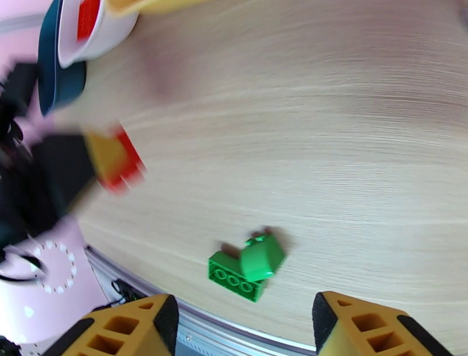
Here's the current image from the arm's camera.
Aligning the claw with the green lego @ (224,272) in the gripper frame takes 1 inch to the left and 4 inches down.
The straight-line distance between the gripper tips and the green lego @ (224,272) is 7 inches.
